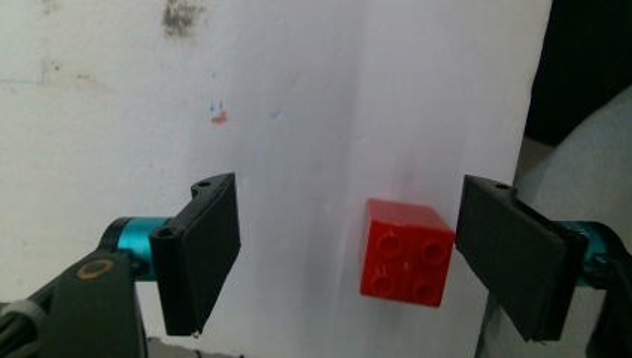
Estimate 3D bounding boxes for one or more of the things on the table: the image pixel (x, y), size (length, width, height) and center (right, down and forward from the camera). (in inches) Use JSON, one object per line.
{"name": "red toy block", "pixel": [406, 249], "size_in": [1.3, 1.3, 1.7], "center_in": [1.4, 1.1, 5.5]}

